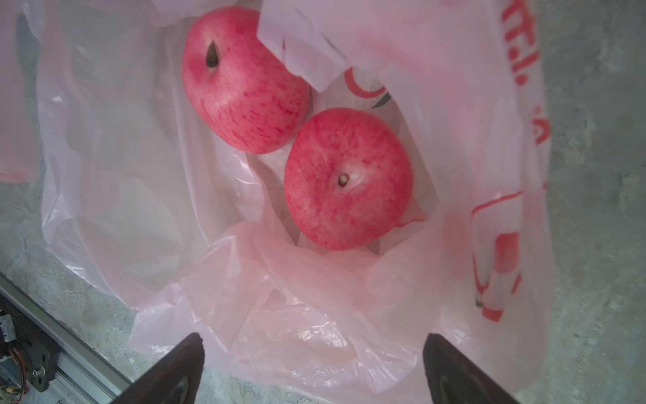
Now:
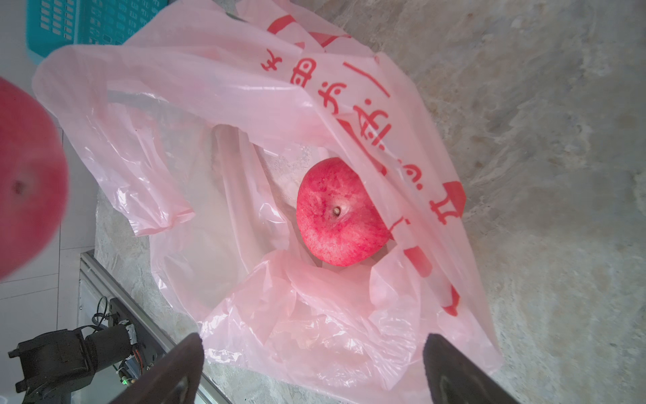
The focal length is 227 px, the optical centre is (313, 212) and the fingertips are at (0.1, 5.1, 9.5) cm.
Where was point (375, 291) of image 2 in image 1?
[376, 282]
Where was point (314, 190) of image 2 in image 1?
[321, 145]
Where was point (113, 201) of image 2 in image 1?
out of view
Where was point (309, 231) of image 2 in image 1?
[306, 200]
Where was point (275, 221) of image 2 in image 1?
[245, 181]
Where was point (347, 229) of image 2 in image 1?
[359, 204]
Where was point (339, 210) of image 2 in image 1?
[347, 179]
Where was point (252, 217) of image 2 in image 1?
[214, 171]
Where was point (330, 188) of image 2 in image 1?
[344, 147]
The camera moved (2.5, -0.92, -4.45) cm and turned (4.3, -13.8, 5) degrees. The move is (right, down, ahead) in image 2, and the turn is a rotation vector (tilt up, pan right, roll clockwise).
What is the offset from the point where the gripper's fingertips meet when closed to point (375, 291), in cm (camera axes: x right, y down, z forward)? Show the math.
Same point in image 1: (376, 282)
Lens distortion: small
Corrected for the turn = (376, 282) rotated by (-4.3, 13.8, -5) degrees = (451, 301)
Parallax in x = 451 − 375 = 76 px
Pixels from centre = 451 − 313 = 138 px
Depth = (focal length × move right − pixels from centre × move ahead) ÷ parallax = (227 × 2.5 − 138 × (-4.45)) ÷ 76 = (567.5 − (-614.1)) ÷ 76 = 1181.6 ÷ 76 = 15.5 cm
Right of the camera ≈ 4.3 cm
Down from the camera ≈ 5.1 cm
Offset = (right, down, depth) − fingertips = (4.3, 5.1, 15.5) − (0.1, 5.1, 9.5) = (4.2, 0.0, 6.0) cm
Between the fingers? no
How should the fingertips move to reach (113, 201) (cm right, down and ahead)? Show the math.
Same point in image 1: out of view, so can't triangulate
Estimated depth ≈ 17.6 cm
Right of the camera = (x − centre x) × depth ÷ focal length = (113 − 313) × 17.6 ÷ 227 = -15.5 cm
Down from the camera = (y − centre y) × depth ÷ focal length = (201 − 212) × 17.6 ÷ 227 = -0.9 cm
Offset = (right, down, depth) − fingertips = (-15.5, -0.9, 17.6) − (0.1, 5.1, 9.5) = (-15.6, -6.0, 8.1) cm
Between the fingers? no
